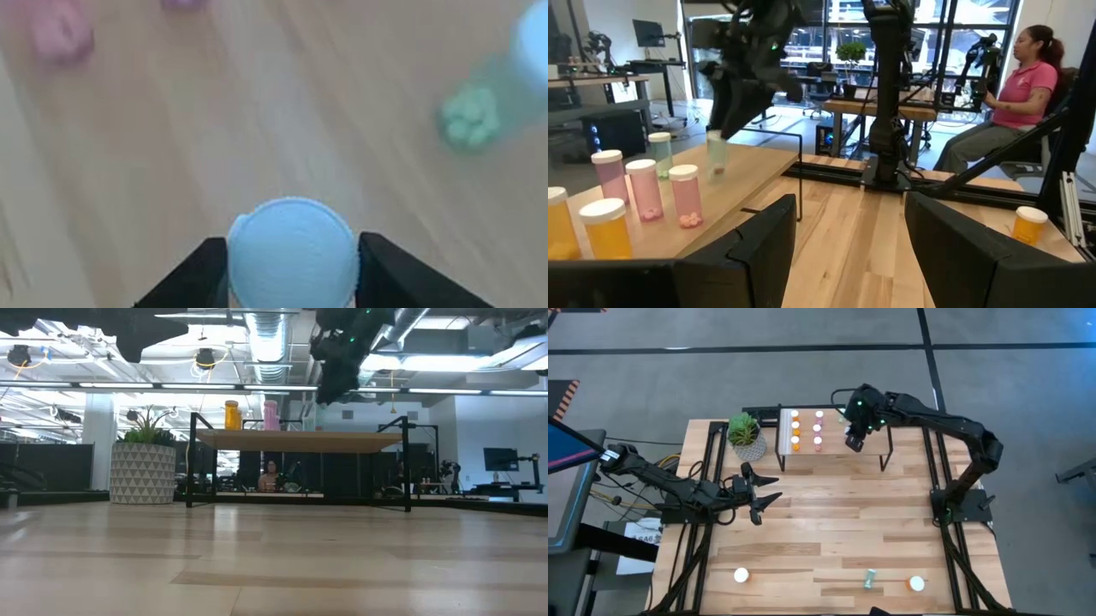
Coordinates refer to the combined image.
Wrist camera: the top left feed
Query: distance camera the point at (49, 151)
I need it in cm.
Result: Approximately 17.9 cm
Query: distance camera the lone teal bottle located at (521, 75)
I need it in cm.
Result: Approximately 14.1 cm
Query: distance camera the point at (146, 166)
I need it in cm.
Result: Approximately 18.1 cm
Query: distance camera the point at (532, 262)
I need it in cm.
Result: Approximately 18.4 cm
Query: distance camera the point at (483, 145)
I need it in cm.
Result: Approximately 18.9 cm
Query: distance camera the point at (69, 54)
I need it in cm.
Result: Approximately 18.3 cm
